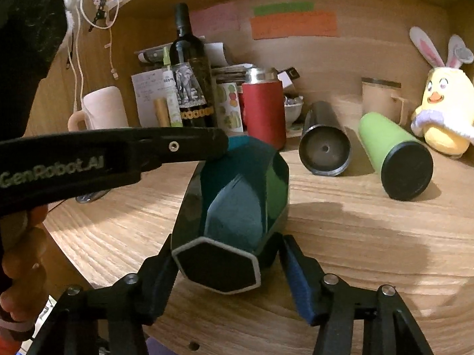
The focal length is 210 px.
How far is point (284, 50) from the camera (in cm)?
39.3
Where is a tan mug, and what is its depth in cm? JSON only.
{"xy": [382, 97], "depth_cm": 27.5}
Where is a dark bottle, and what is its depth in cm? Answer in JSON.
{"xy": [191, 72], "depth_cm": 32.4}
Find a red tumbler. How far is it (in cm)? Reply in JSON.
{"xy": [262, 88], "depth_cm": 25.8}
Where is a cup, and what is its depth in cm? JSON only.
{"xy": [403, 161], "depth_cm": 14.3}
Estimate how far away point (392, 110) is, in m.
0.27
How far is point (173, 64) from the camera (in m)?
0.33
